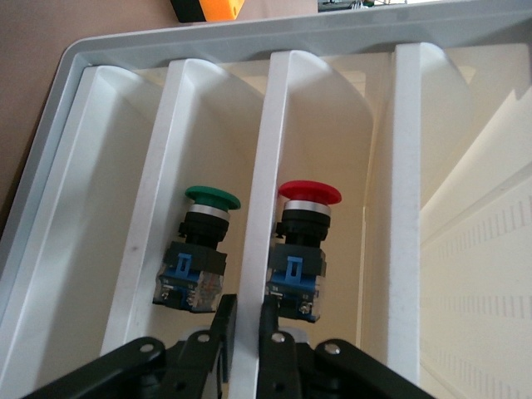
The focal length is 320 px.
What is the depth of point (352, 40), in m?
0.174
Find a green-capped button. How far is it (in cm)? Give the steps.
Position in the image: (213, 197)
Endpoints: (186, 191), (240, 204)
Size in pixels = √((240 - 186)² + (204 - 191)²) = 56 px
True size ≈ 3.6 cm
Depth = focal length · true size / size in pixels = 320 · 3.6 / 56 = 20.6 cm
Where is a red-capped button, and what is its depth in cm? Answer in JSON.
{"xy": [302, 190], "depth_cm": 18.6}
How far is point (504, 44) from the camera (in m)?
0.164
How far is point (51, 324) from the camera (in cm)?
19.6
